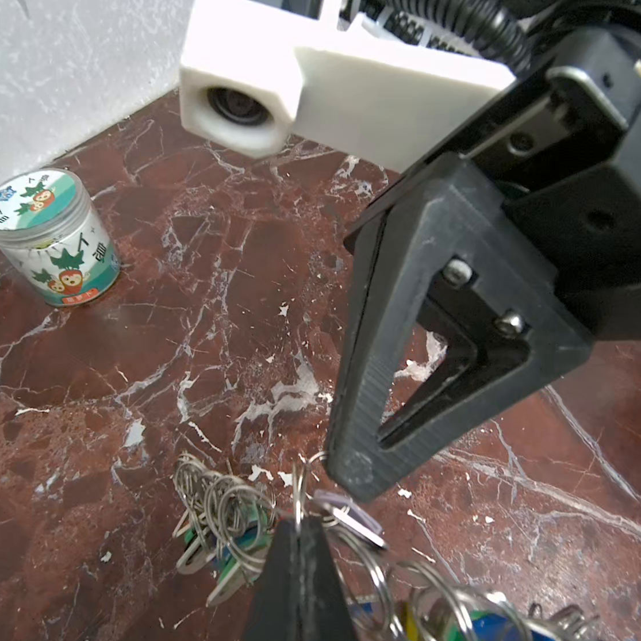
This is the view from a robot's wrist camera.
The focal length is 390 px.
Q: Tell me the distance from the viewpoint to the printed jar. Answer in millimeters.
A: About 311mm.
Q: Can you estimate how wide the printed jar actually is (millimeters)?
A: About 77mm.
